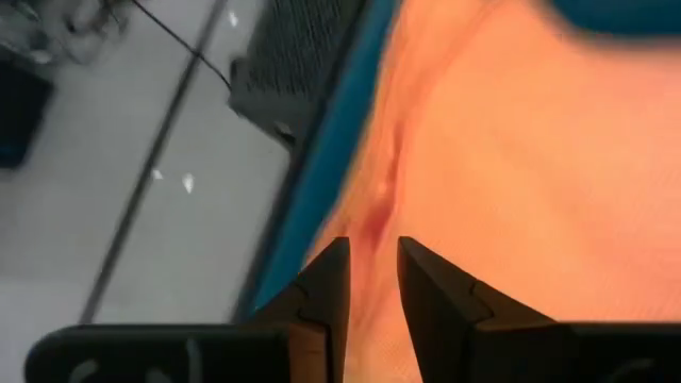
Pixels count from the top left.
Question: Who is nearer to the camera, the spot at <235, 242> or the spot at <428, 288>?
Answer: the spot at <428, 288>

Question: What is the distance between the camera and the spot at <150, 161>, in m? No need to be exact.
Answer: 1.4 m

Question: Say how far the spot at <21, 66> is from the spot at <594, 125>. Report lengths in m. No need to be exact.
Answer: 2.2 m

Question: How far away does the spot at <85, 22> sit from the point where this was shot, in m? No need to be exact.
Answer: 1.7 m

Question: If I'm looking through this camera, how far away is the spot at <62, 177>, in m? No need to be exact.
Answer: 1.6 m

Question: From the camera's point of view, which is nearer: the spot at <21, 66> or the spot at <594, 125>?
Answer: the spot at <594, 125>

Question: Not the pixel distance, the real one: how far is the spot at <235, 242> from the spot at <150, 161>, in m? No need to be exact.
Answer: 0.6 m

